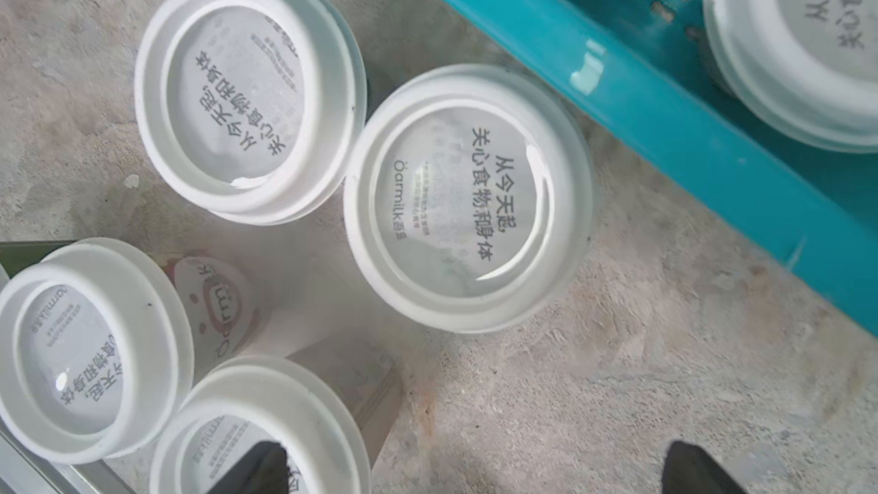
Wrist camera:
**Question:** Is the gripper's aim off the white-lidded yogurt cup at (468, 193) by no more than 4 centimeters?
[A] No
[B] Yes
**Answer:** B

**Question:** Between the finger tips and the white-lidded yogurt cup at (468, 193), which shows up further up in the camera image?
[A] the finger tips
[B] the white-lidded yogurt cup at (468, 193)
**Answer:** B

